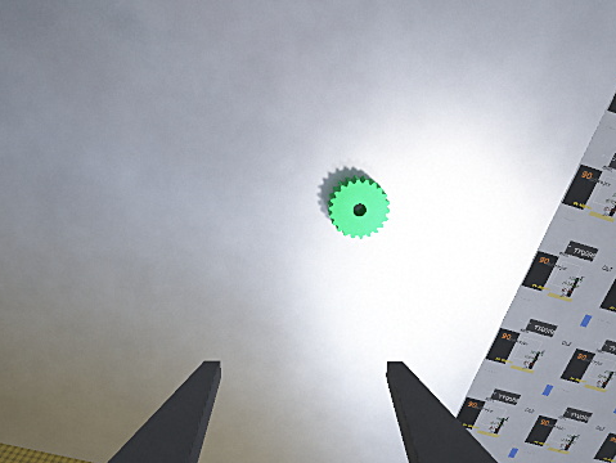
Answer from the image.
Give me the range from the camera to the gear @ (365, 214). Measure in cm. 34.6
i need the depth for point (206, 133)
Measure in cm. 34.1
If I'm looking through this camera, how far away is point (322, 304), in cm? 39.1
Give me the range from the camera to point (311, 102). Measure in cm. 33.7
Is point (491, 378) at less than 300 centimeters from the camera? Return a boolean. true
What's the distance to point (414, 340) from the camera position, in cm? 40.5
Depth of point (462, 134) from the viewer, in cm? 34.8
